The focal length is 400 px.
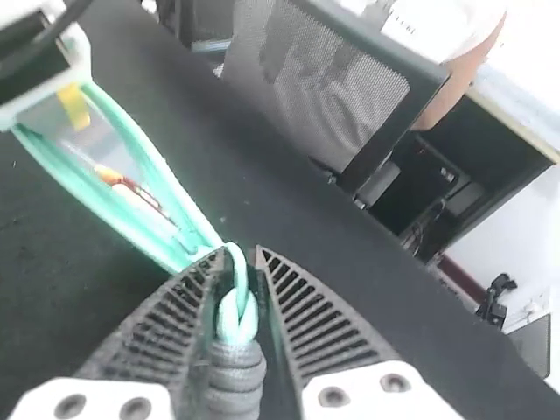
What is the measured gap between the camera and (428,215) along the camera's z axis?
6.786 ft

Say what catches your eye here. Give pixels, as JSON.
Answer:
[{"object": "grey mesh office chair", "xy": [324, 87]}]

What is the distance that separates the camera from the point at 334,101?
0.64m

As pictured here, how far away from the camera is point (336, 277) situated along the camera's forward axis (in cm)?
40.8

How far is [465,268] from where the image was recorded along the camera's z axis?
6.584 feet

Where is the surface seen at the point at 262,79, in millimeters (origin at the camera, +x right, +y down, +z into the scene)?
(-22, -218, 693)

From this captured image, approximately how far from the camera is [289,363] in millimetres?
87

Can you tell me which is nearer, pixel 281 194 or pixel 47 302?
pixel 47 302

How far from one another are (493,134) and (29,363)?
1.89 meters

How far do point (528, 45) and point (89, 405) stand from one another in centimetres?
209.3

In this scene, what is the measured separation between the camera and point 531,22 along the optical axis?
1.66 metres

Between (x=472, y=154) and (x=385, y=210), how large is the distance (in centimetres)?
49.0

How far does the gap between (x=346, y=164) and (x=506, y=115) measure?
109.4cm

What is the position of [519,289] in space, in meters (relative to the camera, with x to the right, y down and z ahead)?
(1.118, 0.387, 1.824)

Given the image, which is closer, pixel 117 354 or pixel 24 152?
pixel 117 354

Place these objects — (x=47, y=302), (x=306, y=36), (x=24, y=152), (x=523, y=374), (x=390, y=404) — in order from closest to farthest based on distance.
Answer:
(x=390, y=404)
(x=47, y=302)
(x=24, y=152)
(x=523, y=374)
(x=306, y=36)

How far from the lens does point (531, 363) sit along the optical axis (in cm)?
125.0

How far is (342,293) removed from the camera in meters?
0.40
